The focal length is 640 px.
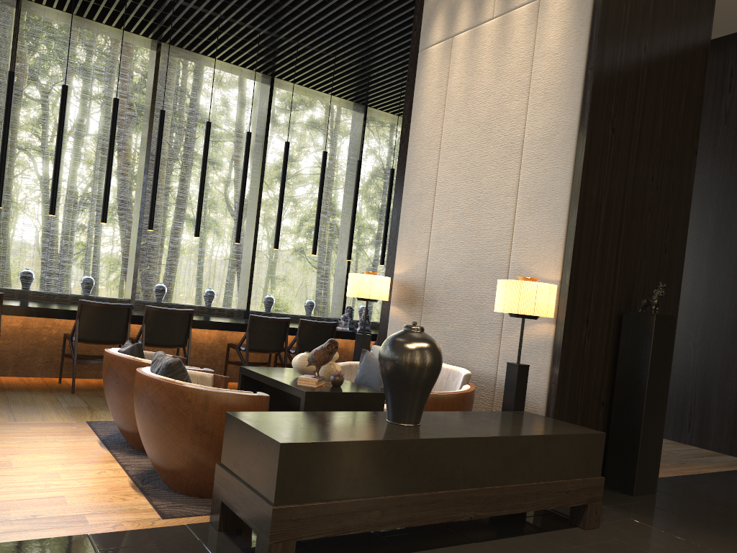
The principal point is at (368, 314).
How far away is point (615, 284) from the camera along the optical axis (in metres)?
4.37

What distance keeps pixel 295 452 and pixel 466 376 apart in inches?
86.4

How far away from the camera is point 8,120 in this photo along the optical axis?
19.4 ft

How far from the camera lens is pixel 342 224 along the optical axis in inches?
368

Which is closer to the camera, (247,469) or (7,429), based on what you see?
(247,469)

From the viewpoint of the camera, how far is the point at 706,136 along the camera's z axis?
6.57 metres

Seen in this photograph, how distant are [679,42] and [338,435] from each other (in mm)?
3905

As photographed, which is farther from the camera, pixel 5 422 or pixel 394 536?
pixel 5 422

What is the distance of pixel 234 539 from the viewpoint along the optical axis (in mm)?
2731

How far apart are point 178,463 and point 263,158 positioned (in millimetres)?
6109

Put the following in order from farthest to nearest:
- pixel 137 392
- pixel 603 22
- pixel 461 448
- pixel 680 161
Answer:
pixel 680 161 > pixel 603 22 > pixel 137 392 > pixel 461 448

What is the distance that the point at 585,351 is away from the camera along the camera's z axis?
4.26 meters

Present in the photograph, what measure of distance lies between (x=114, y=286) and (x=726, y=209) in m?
17.8

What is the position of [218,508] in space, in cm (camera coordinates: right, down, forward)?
(-66, 86, 282)

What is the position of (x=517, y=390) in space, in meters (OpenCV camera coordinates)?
(0.95, 0.49, 4.05)

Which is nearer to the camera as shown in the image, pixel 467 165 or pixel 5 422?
pixel 5 422

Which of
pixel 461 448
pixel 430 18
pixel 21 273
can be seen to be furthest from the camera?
pixel 21 273

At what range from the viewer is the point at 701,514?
393 cm

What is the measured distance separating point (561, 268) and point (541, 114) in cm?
113

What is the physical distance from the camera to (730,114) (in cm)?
638

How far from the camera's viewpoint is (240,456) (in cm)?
269

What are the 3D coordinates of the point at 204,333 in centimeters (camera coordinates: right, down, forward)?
(-182, 22, 705)

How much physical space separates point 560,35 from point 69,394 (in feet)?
15.9
